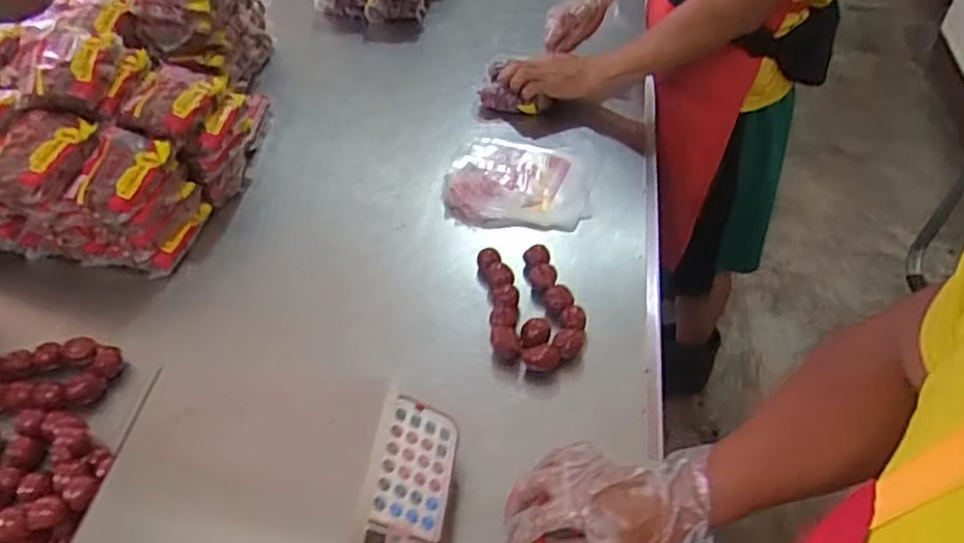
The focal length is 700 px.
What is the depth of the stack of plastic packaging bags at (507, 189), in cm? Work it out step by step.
Opposite edges: (443, 178), (589, 194)
Real size ≈ 23.1 cm
Apparent size = √((589 − 443)² + (194 − 178)²) = 147 px
Distance = focal length × real size ÷ apparent size = 700 × 23.1 ÷ 147 = 110.0 cm
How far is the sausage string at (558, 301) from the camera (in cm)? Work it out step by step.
Opposite edges: (537, 243), (537, 375)
Real size ≈ 17.0 cm
Apparent size = 375 − 243 = 132 px
Distance = focal length × real size ÷ apparent size = 700 × 17.0 ÷ 132 = 90.2 cm
